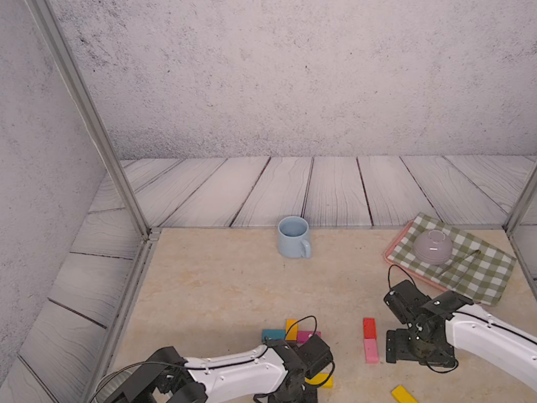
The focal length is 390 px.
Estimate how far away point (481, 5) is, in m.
0.806
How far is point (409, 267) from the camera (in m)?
1.115
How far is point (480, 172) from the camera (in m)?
1.122
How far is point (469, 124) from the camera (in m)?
1.009
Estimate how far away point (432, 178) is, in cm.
114.1
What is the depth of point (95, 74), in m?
0.901
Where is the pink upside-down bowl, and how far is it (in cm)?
(433, 247), 112.8 cm
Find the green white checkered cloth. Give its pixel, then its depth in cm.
(473, 258), 114.7 cm
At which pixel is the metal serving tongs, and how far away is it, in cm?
(478, 252), 115.5 cm
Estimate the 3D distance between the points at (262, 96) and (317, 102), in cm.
13.7
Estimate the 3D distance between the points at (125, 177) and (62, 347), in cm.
49.7
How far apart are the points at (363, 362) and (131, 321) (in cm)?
61.6
